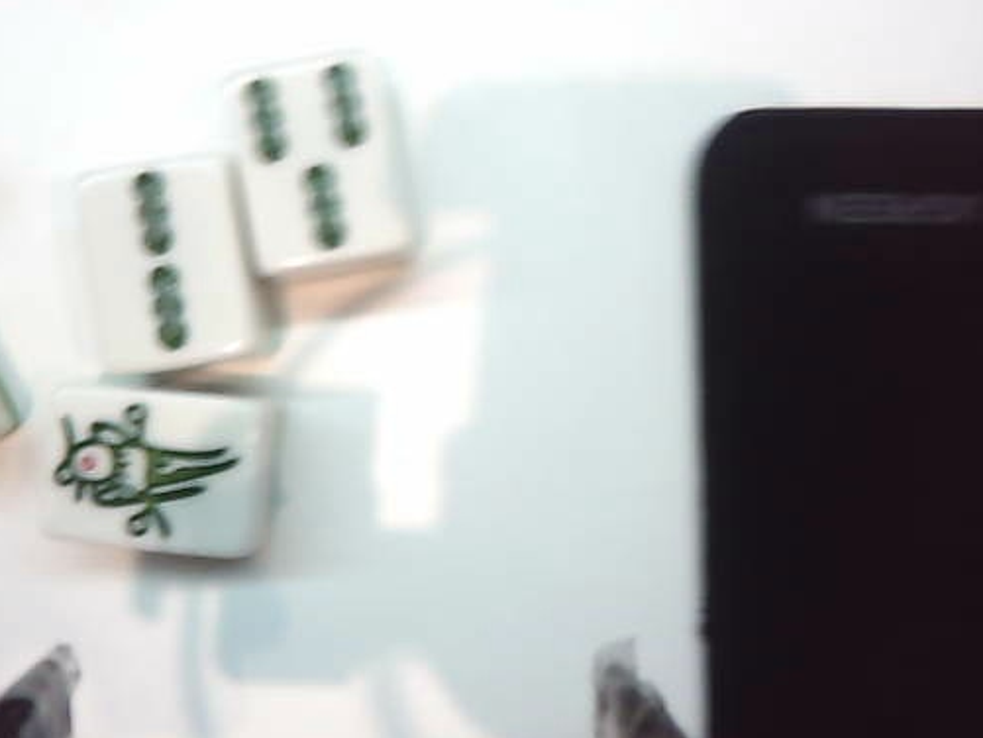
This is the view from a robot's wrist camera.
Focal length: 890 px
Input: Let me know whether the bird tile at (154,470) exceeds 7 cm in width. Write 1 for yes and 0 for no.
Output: 0
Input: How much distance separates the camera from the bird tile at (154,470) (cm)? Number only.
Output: 18
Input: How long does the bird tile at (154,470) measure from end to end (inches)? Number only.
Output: 2
